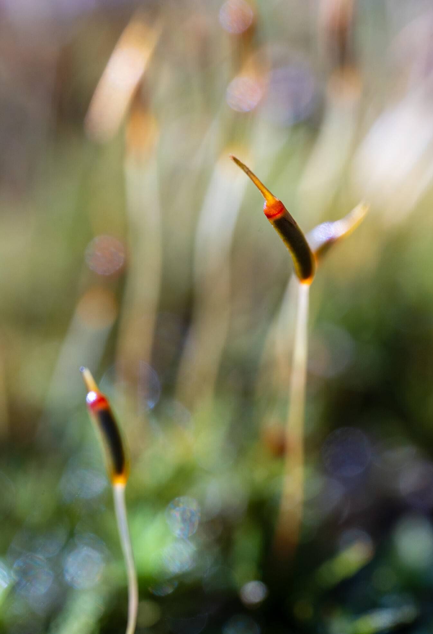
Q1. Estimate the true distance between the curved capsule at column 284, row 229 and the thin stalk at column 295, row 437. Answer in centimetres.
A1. approx 1.3 centimetres

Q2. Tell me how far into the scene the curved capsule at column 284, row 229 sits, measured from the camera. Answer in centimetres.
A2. Estimated at 2.0 centimetres.

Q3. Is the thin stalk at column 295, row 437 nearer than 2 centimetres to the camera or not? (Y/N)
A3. N

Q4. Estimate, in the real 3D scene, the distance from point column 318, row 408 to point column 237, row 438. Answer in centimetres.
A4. 0.4 centimetres or so.

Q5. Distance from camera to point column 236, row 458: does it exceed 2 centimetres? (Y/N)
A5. Y

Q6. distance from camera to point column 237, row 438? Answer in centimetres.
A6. Around 3.3 centimetres.

